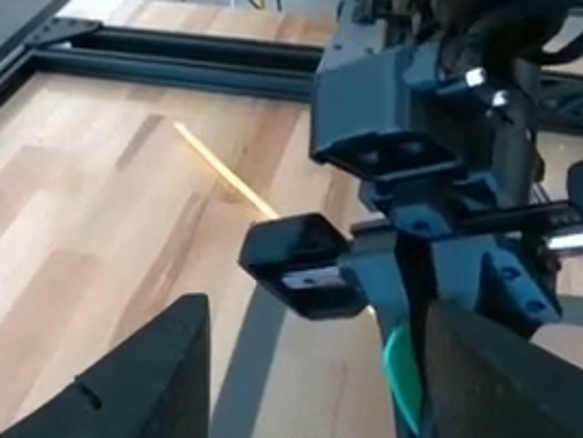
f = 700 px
Input: What distance separates the point at (493, 436) from the camera, in millimeters? Answer in JSON.
Output: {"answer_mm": 83}
Input: Depth check: which is nearer the camera, the point at (27, 98) or the point at (499, 172)? Answer in JSON.
Output: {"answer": "point at (499, 172)"}
Input: Of the two, the point at (378, 59) and the point at (529, 53), which one is farther back? Answer in JSON.
Output: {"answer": "point at (529, 53)"}
Input: Range to the point at (376, 293), in millimeters? Answer in JSON.
Output: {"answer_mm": 275}
Input: What's the depth to the point at (200, 181), in millimeters? Answer in JSON.
Output: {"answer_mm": 548}
Input: Find the distance between the point at (378, 59) and the point at (376, 293). Answer in millimeters. Answer in JSON.
Output: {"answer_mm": 90}
Input: What is the true 3D distance from the point at (493, 436) to the point at (27, 98), in millimeters? Answer in JSON.
Output: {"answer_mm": 634}
